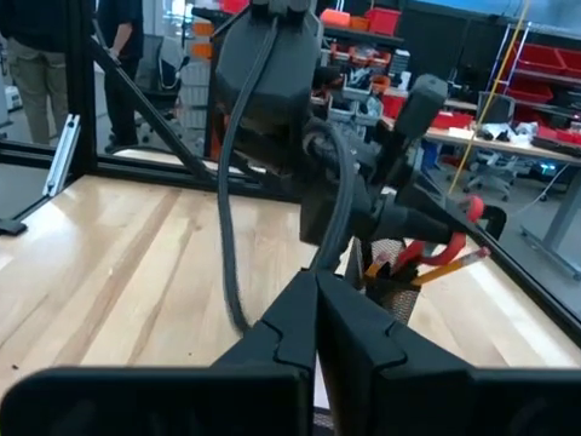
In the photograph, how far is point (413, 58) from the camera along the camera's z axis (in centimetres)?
371.0

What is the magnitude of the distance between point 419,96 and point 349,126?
1940 mm

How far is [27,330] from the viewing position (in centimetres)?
34.7

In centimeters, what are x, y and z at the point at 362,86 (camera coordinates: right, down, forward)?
(38.4, -70.3, 212.0)

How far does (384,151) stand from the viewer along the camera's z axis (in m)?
0.298

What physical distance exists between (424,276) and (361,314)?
283mm

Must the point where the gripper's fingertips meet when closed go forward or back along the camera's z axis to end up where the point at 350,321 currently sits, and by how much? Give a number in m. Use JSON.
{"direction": "back", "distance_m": 0.035}

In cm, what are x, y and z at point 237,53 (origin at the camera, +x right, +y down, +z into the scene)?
(-3.3, -10.1, 24.1)

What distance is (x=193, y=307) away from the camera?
1.375 feet

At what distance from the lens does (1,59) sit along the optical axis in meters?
2.705

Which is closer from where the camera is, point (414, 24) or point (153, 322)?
point (153, 322)

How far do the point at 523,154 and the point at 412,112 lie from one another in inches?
93.03

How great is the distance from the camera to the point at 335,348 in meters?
0.080

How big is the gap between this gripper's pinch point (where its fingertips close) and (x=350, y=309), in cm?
3.1

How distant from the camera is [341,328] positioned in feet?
0.244

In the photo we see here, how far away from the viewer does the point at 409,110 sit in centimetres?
26.7

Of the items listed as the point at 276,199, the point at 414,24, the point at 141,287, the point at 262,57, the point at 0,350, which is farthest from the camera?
the point at 414,24

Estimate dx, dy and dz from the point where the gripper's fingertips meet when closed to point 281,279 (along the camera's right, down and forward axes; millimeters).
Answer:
(-18, 58, 389)

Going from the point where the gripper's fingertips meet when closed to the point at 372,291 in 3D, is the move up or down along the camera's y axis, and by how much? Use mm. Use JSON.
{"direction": "down", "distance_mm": 45}

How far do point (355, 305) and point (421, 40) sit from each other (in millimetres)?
4130

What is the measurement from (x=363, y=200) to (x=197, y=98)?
2.409 metres

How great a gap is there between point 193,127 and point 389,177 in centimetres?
245.5

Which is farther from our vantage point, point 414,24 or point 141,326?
point 414,24

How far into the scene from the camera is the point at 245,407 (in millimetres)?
35

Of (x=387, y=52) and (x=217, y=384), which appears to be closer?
(x=217, y=384)

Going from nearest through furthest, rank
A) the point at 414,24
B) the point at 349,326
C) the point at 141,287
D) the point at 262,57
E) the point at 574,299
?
the point at 349,326
the point at 262,57
the point at 141,287
the point at 574,299
the point at 414,24

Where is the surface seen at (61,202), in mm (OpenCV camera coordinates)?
(-350, -23, 582)
